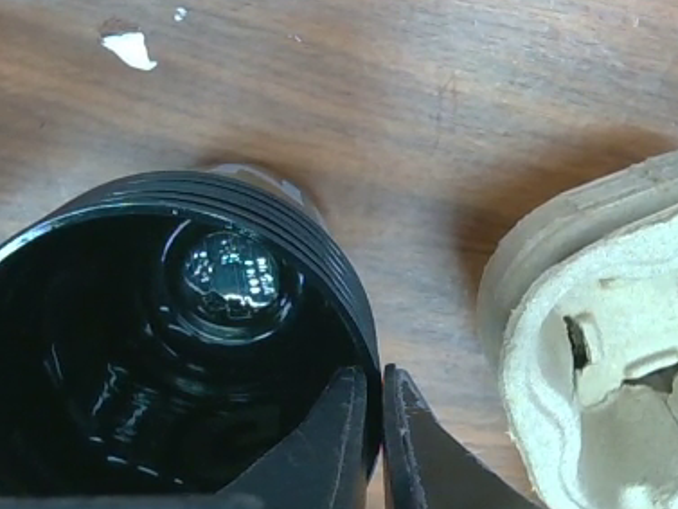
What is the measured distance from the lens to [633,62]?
0.785ft

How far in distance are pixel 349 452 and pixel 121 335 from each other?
117mm

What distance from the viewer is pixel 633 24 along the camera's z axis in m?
0.24

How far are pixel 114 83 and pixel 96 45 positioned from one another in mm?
13

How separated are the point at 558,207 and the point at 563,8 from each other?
0.08 metres

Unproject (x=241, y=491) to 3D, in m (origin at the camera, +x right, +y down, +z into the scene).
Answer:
(-0.011, 0.027, 0.081)

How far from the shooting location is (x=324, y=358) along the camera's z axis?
19.9cm

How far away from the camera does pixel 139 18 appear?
0.24 metres

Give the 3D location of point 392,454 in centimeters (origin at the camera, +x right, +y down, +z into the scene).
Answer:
(0.8, 2.8, 9.7)

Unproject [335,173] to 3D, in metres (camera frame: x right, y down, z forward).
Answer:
(-0.001, -0.028, 0.253)

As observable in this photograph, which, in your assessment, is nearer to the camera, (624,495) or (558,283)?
(558,283)

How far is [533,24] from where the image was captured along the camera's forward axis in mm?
236

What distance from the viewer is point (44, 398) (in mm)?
171

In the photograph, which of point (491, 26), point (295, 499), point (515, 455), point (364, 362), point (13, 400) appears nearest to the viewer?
point (295, 499)

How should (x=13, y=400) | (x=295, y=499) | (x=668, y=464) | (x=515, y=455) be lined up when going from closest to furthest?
(x=295, y=499), (x=13, y=400), (x=668, y=464), (x=515, y=455)

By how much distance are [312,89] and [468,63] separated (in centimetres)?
5.4

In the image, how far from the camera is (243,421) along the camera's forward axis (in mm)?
199

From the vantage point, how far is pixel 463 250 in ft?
0.85

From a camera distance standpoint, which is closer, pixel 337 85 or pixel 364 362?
pixel 364 362

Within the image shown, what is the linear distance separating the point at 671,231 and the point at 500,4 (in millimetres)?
103

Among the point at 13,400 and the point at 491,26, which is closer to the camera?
the point at 13,400

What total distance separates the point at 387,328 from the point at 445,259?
0.03 meters

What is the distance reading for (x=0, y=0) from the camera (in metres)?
0.24
